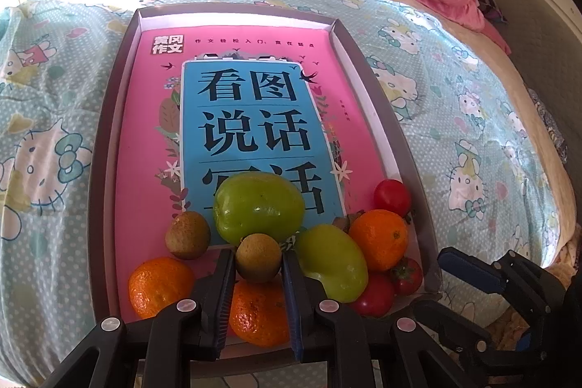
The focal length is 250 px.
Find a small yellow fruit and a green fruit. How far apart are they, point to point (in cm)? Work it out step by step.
Small yellow fruit: at (257, 252), depth: about 11.3 cm
Green fruit: at (250, 203), depth: about 12.6 cm
Offset across the image: about 2.3 cm
Depth offset = 12.6 - 11.3 = 1.3 cm
Straight-line distance = sqrt(offset across the image^2 + depth offset^2) = sqrt(2.3^2 + 1.3^2) = 2.6 cm
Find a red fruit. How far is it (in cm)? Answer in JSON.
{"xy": [392, 195], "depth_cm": 16.9}
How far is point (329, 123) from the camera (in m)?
0.206
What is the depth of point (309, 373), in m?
0.140
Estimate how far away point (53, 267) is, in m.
0.121
